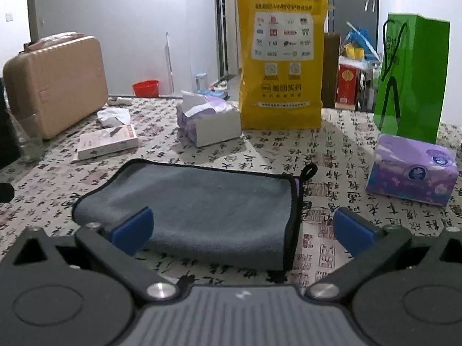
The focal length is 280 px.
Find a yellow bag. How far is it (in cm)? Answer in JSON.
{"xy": [281, 18], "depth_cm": 47.2}
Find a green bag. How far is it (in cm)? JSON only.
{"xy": [410, 94], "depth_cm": 45.6}
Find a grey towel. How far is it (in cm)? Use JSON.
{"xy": [236, 219], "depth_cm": 33.0}
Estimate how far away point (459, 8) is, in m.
0.78
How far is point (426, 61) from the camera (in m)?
0.42
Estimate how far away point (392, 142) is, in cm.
39.4
